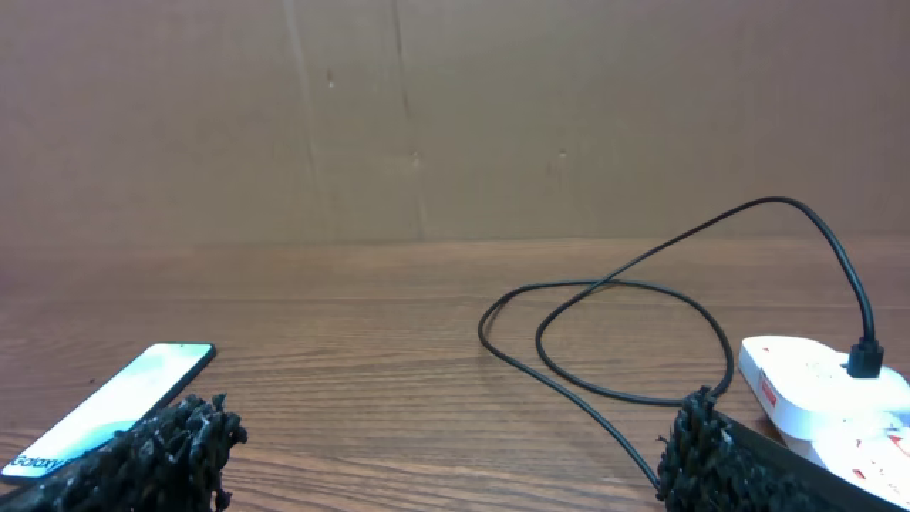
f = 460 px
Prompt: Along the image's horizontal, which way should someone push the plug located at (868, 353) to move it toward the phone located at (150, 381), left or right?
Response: left

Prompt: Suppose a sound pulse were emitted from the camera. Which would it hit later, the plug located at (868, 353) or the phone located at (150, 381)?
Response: the phone

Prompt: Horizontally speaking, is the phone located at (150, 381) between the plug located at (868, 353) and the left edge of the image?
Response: yes

